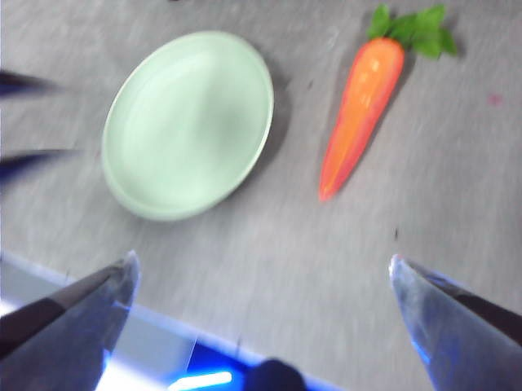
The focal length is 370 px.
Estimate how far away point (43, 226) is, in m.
0.438
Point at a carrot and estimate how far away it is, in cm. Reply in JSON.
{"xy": [376, 71], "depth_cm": 30.8}
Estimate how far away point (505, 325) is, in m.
0.087
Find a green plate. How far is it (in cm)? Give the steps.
Position in the image: (188, 125)
Edge pixels: (128, 207), (247, 43)
Apparent span = √((247 - 128)² + (207 - 43)²) = 203 px
True span ≈ 21.5 cm
Depth = focal length · true span / apparent span = 370 · 21.5 / 203 = 39.2 cm
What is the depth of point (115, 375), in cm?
36.2
